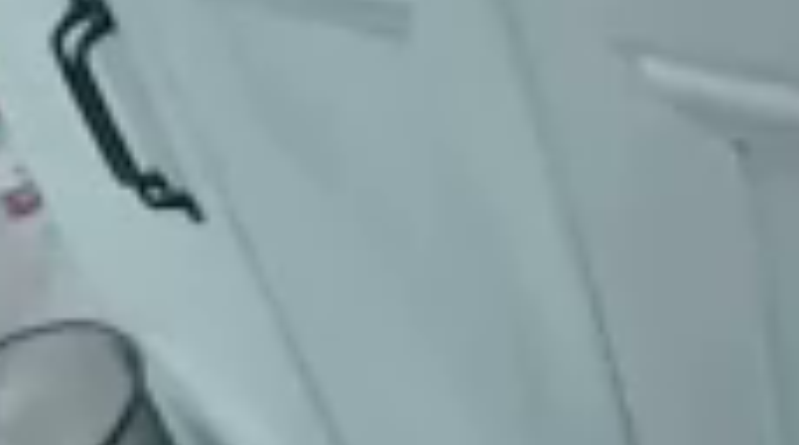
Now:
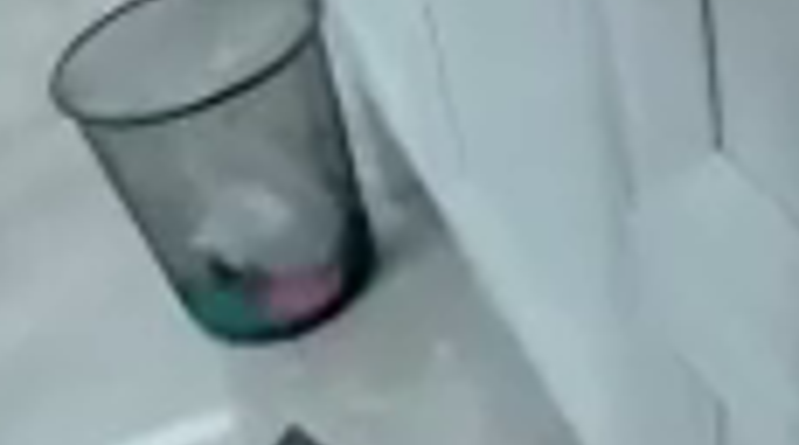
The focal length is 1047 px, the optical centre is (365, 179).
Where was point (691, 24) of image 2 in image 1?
[752, 427]
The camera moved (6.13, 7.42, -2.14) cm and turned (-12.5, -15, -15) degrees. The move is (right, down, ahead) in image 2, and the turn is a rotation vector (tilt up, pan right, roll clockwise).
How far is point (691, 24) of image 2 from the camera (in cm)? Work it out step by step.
In image 1: (752, 427)
Lens distortion: too large to triangulate
Depth ≈ 23.5 cm
